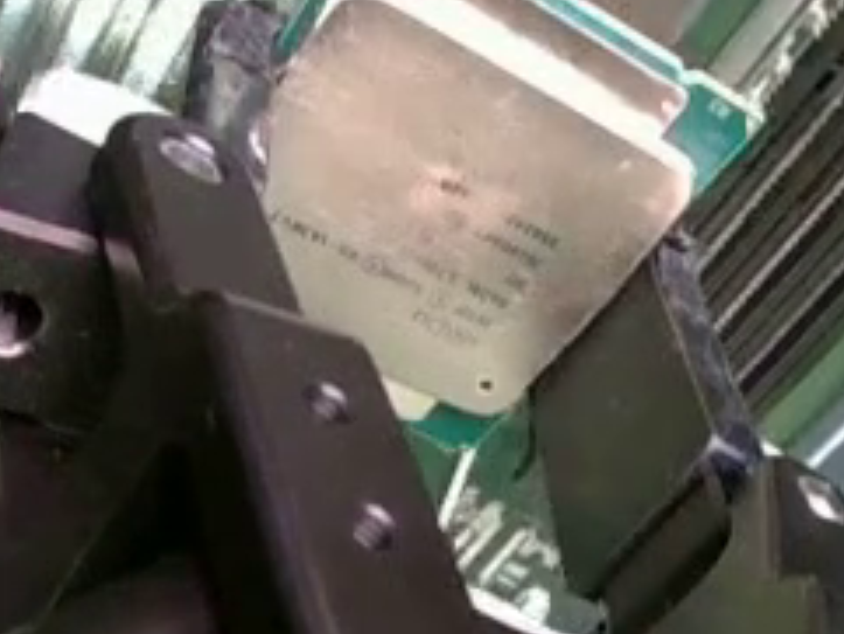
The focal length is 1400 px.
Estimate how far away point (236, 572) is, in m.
0.08
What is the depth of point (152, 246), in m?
0.10
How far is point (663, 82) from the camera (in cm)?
13.9
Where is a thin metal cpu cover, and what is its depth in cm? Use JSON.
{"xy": [474, 169], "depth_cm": 14.2}
